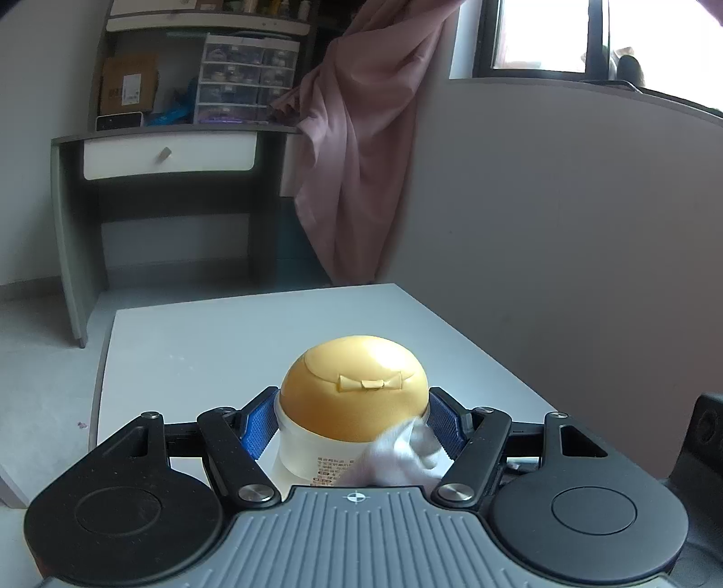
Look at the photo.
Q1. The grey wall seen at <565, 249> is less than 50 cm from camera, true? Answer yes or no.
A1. no

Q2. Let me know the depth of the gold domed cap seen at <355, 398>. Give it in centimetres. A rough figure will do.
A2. 12 cm

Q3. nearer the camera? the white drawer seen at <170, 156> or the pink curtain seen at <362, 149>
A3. the white drawer

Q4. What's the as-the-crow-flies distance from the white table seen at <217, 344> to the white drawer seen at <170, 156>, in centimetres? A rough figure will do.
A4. 108 cm

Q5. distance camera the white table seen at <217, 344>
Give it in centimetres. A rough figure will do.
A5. 43 cm

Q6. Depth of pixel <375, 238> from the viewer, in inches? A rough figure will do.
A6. 59 in

